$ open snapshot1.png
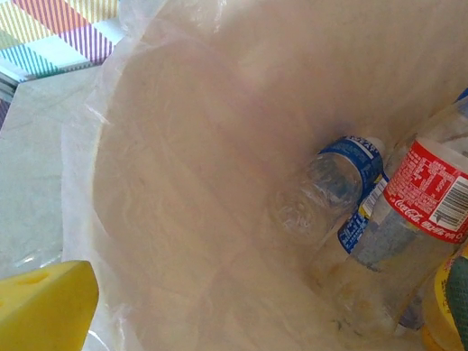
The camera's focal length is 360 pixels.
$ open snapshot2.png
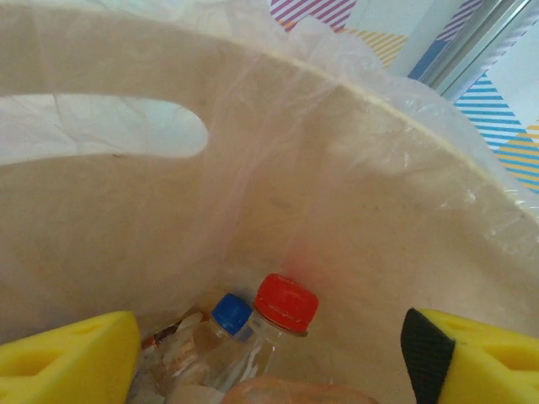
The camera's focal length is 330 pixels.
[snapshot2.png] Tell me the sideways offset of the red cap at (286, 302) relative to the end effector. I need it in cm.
0.8 cm to the right or so.

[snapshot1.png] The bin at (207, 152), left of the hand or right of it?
Left, judging by the image.

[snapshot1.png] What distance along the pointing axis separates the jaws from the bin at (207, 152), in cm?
14.7 cm along the approach axis.

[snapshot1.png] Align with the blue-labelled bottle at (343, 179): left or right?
right

